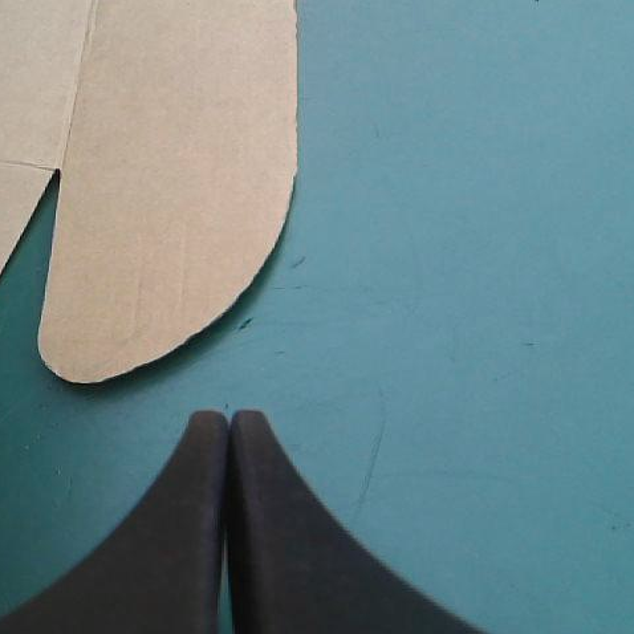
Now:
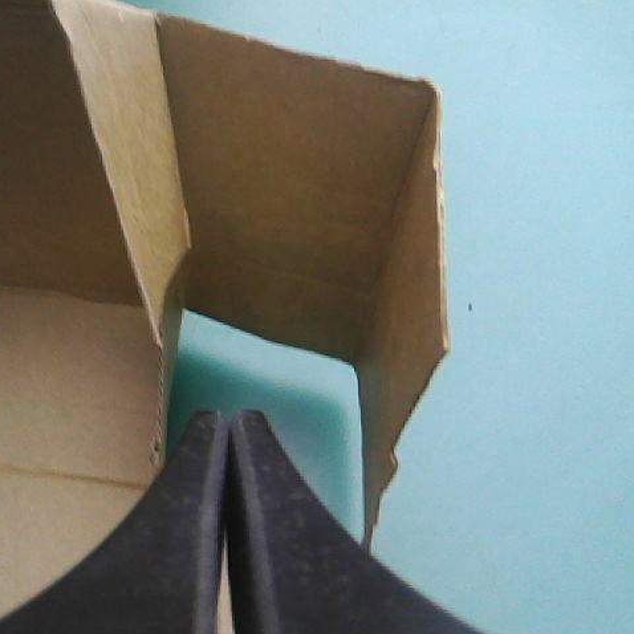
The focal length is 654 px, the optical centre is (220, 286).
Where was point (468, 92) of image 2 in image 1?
out of view
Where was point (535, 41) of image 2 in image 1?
out of view
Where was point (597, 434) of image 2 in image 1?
out of view
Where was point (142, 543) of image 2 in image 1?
on the gripper
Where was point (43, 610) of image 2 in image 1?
on the gripper
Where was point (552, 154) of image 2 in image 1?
out of view
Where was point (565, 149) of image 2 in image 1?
out of view
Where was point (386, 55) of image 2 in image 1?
out of view
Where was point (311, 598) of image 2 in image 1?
on the gripper
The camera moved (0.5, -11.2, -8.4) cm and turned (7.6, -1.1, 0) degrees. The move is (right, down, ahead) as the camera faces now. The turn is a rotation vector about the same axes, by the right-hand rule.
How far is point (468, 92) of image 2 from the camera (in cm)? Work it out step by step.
In image 1: out of view, so can't triangulate
Estimated depth ≈ 49.8 cm
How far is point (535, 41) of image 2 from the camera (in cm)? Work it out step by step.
In image 1: out of view, so can't triangulate
Estimated depth ≈ 52.4 cm
